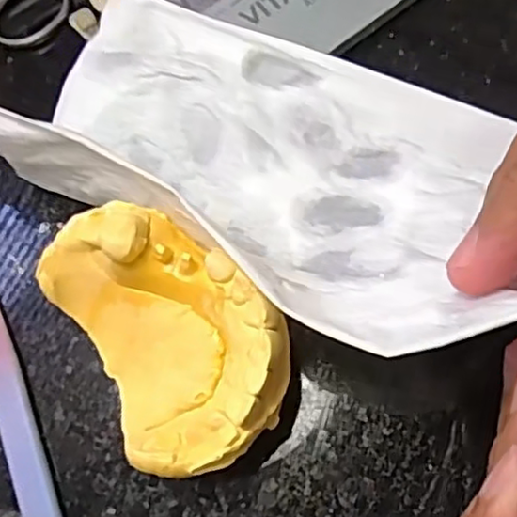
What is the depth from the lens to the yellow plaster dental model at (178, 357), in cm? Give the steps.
Opposite edges: (99, 207), (231, 465)
True size parallel to the image plane ~ 7.5 cm
Apparent size = sqrt((231 - 99)**2 + (465 - 207)**2) = 290 px
Focal length ~ 680 px
Distance = focal length * true size / apparent size = 680 * 7.5 / 290 = 17.6 cm
